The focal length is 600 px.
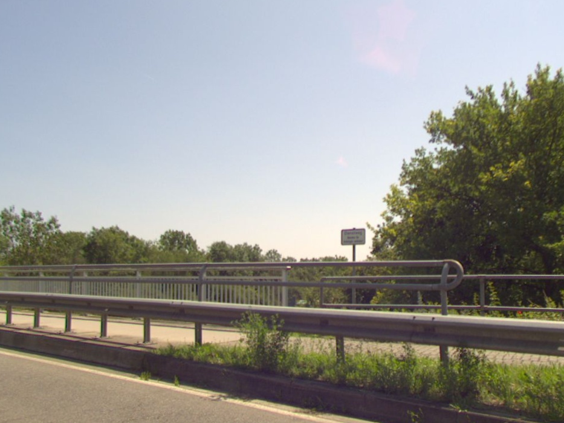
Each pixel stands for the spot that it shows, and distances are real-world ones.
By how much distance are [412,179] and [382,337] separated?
2189 centimetres

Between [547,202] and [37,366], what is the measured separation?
1946 centimetres

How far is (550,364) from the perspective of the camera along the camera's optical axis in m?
6.78

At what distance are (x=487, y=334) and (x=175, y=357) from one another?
4.48 m

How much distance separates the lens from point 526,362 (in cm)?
748

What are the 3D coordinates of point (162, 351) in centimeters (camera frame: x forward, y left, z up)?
(866, 172, -198)

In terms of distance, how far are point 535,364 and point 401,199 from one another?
16228mm

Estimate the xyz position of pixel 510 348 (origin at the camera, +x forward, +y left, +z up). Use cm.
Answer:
(539, -209, -122)

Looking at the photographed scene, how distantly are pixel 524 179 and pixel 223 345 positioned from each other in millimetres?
15892

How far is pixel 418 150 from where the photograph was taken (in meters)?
26.5

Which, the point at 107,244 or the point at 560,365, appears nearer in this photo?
the point at 560,365

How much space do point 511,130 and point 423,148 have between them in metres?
4.72

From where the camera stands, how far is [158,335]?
11.2m

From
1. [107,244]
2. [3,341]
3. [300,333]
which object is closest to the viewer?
[300,333]

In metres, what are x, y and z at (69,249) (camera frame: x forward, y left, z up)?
(61.54, 21.47, -3.85)

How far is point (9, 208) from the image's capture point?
197ft

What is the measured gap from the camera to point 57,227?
61730 millimetres

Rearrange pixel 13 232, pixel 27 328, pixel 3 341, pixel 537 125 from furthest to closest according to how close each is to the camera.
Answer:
pixel 13 232
pixel 537 125
pixel 27 328
pixel 3 341

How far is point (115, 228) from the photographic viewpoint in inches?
2862

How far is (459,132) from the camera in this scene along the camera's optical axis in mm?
23809

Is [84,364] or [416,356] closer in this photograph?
[416,356]

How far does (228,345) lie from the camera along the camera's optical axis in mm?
9489

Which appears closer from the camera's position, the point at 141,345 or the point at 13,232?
the point at 141,345
